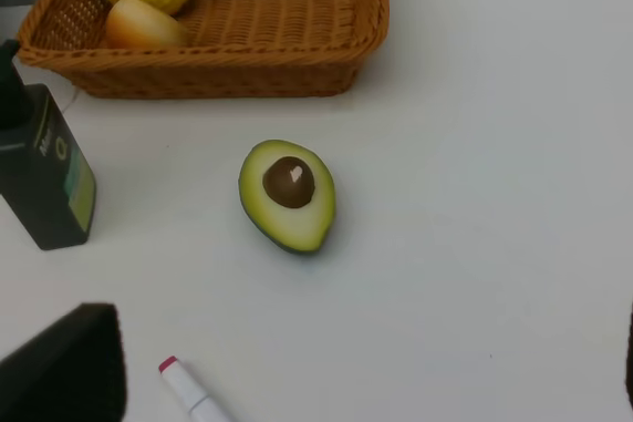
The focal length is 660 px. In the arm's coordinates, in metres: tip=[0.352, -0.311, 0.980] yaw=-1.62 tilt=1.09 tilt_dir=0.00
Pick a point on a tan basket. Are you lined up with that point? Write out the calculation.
Tan basket: at (222, 73)
Going straight down, the gripper lands: below the picture
Gap right in the picture: about -0.128 m
Gap up in the picture: about 0.343 m
Picture right, in the arm's axes = (cos(yaw), sin(yaw)) = (cos(-1.62), sin(-1.62)) = (-0.049, -0.999)
Picture up, in the arm's axes = (-sin(yaw), cos(yaw)) = (0.999, -0.049)
Move = gap right * picture right + gap up * picture up = -0.128 * (-0.049, -0.999) + 0.343 * (0.999, -0.049) = (0.349, 0.111) m
Goal = tip + move = (0.352, -0.311) + (0.349, 0.111) = (0.701, -0.200) m
Length of the move = sqrt(0.349^2 + 0.111^2) = 0.366 m
Lined up (within 0.02 m)? 0.366 >= 0.02, so no
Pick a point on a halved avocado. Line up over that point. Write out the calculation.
Halved avocado: at (289, 195)
Going straight down, the gripper lands: below the picture
Gap right in the picture: about -0.067 m
Gap up in the picture: about 0.212 m
Picture right, in the arm's axes = (cos(yaw), sin(yaw)) = (cos(-1.62), sin(-1.62)) = (-0.049, -0.999)
Picture up, in the arm's axes = (-sin(yaw), cos(yaw)) = (0.999, -0.049)
Move = gap right * picture right + gap up * picture up = -0.067 * (-0.049, -0.999) + 0.212 * (0.999, -0.049) = (0.215, 0.057) m
Goal = tip + move = (0.352, -0.311) + (0.215, 0.057) = (0.567, -0.254) m
Length of the move = sqrt(0.215^2 + 0.057^2) = 0.222 m
Lined up already (within 0.02 m)? 0.222 >= 0.02, so no
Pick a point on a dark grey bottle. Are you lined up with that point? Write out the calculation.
Dark grey bottle: at (44, 173)
Going straight down, the gripper lands: below the picture
Gap right in the picture: about -0.213 m
Gap up in the picture: about 0.210 m
Picture right, in the arm's axes = (cos(yaw), sin(yaw)) = (cos(-1.62), sin(-1.62)) = (-0.049, -0.999)
Picture up, in the arm's axes = (-sin(yaw), cos(yaw)) = (0.999, -0.049)
Move = gap right * picture right + gap up * picture up = -0.213 * (-0.049, -0.999) + 0.210 * (0.999, -0.049) = (0.220, 0.202) m
Goal = tip + move = (0.352, -0.311) + (0.220, 0.202) = (0.572, -0.109) m
Length of the move = sqrt(0.220^2 + 0.202^2) = 0.299 m
Lined up (within 0.02 m)? 0.299 >= 0.02, so no
